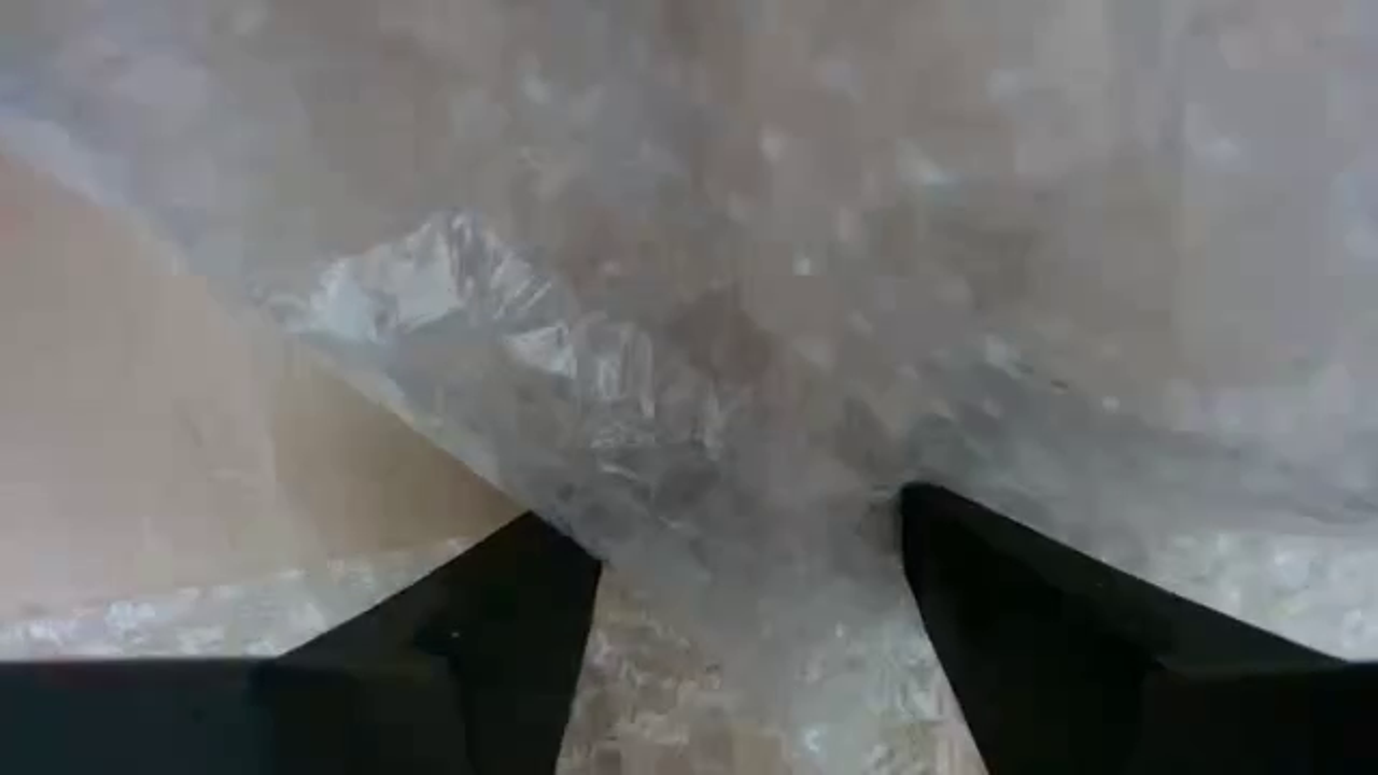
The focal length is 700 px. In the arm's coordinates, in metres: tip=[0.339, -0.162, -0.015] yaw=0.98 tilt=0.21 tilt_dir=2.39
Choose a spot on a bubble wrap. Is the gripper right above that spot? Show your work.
Bubble wrap: pixel (722, 463)
Where the gripper would land: (759, 515)
Offset right in the picture ~ -0.006 m
Offset up in the picture ~ 0.011 m
Picture right, in the arm's axes = (cos(yaw), sin(yaw)) = (cos(0.98), sin(0.98)) = (0.557, 0.830)
Picture up, in the arm's axes = (-sin(yaw), cos(yaw)) = (-0.830, 0.557)
Move = offset right * picture right + offset up * picture up = -0.006 * (0.557, 0.830) + 0.011 * (-0.830, 0.557) = (-0.012, 0.001) m
New position = tip + move = (0.339, -0.162) + (-0.012, 0.001) = (0.327, -0.161) m
Distance to move = sqrt((-0.012)**2 + 0.001**2) = 0.012 m
Lined up (within 0.02 m)? 0.012 < 0.02, so yes
